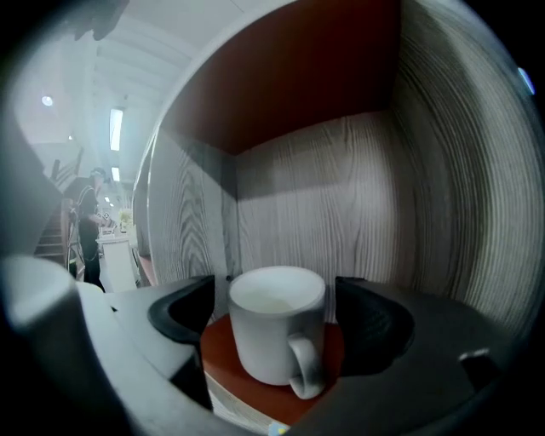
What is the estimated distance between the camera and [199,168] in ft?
0.525

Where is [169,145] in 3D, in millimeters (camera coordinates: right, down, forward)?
(-128, -88, 122)

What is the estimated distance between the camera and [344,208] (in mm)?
136

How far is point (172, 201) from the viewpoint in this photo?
5.04 inches

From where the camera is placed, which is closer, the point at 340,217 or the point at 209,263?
the point at 340,217

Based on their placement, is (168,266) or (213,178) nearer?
(168,266)

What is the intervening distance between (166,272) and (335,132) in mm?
261

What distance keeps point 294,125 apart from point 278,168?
2.48 inches

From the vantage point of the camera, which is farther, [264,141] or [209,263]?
[264,141]

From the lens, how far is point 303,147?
0.157m

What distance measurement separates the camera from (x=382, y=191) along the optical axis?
11.3 cm

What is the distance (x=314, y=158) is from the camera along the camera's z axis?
151mm

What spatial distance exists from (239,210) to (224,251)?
0.072 m

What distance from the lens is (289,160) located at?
0.550 feet

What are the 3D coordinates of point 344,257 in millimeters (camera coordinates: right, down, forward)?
(84, 50, 136)

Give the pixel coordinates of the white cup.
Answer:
(272, 327)

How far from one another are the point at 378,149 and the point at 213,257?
0.253 metres

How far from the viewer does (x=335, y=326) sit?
12.9cm
